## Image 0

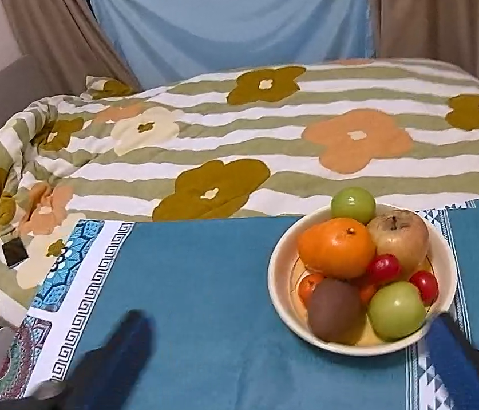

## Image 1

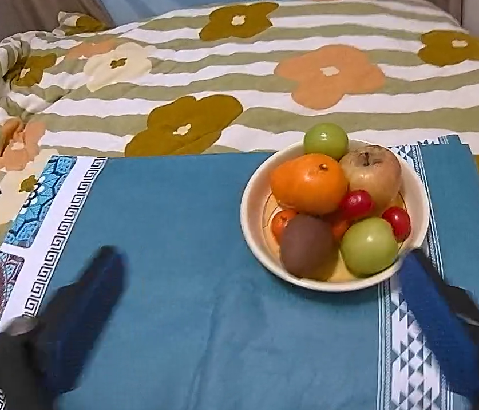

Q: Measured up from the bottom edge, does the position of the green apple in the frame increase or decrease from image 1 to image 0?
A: decrease
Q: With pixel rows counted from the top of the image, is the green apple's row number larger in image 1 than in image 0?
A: no
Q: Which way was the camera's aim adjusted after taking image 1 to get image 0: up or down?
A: up
